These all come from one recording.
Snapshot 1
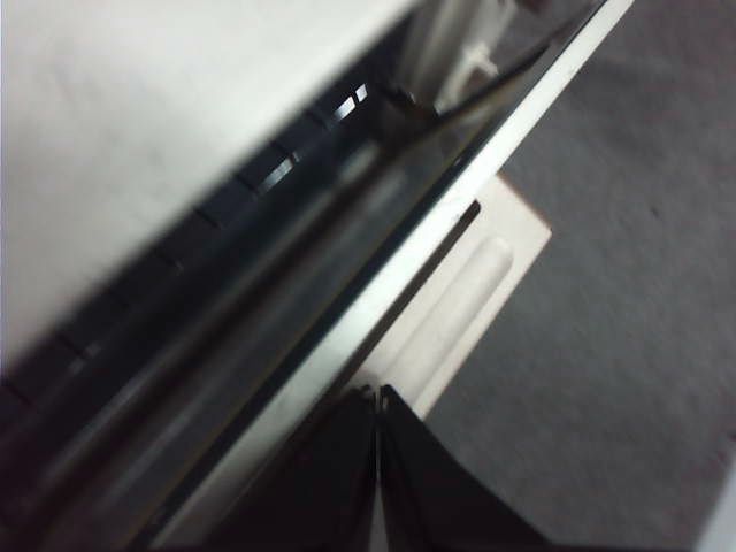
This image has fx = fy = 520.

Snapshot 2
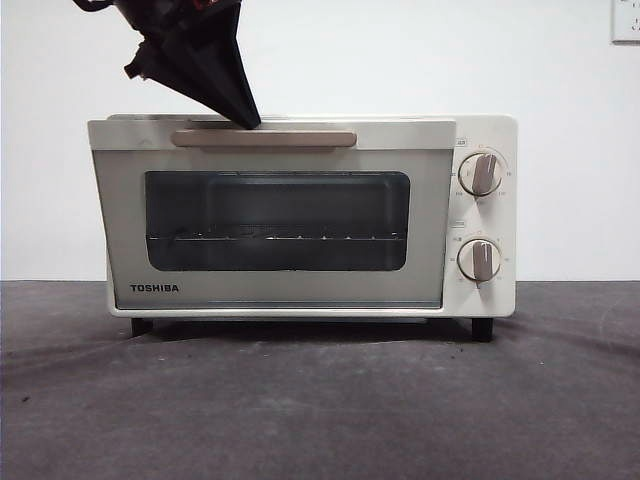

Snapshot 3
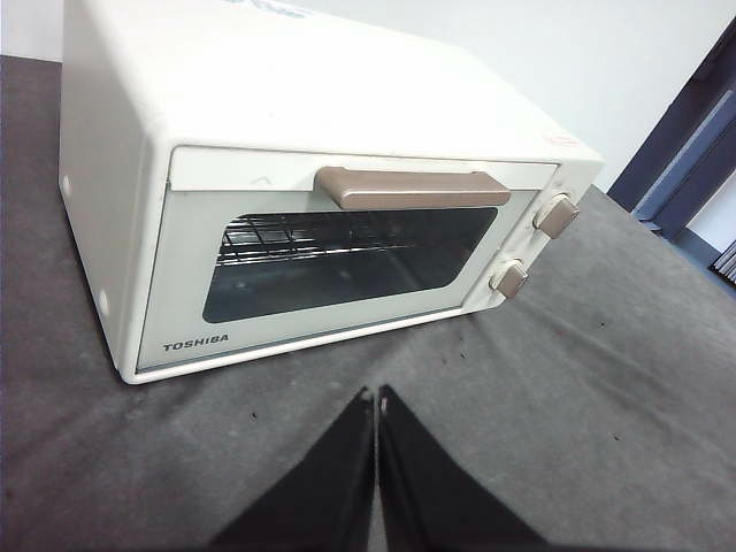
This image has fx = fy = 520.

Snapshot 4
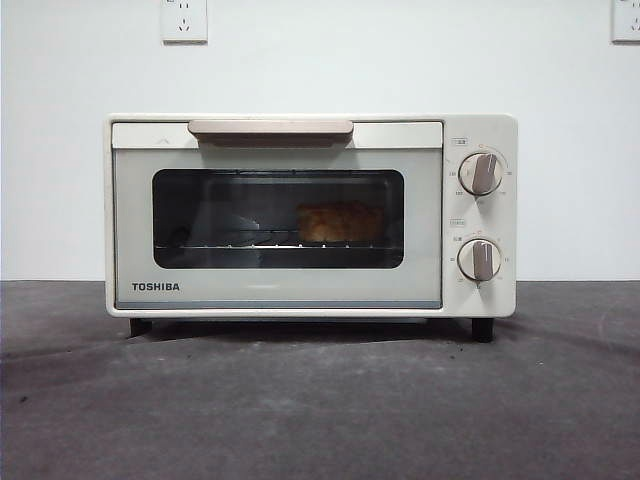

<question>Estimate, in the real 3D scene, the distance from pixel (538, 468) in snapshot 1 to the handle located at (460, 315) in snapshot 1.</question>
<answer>about 20.9 centimeters</answer>
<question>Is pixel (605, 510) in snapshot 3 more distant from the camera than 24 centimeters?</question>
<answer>yep</answer>
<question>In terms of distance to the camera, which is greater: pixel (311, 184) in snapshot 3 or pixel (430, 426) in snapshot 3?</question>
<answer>pixel (430, 426) in snapshot 3</answer>
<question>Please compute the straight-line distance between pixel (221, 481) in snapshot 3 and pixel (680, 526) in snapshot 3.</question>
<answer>about 38.8 centimeters</answer>
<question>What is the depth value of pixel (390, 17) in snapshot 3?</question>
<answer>about 82.0 centimeters</answer>
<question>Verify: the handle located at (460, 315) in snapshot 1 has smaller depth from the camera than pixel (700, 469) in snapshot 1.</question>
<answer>yep</answer>
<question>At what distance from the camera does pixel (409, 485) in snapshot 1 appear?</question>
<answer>about 7.9 centimeters</answer>
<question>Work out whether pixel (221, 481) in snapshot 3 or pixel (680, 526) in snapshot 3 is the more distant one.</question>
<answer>pixel (680, 526) in snapshot 3</answer>
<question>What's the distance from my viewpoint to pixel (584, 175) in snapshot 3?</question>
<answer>about 43.3 centimeters</answer>
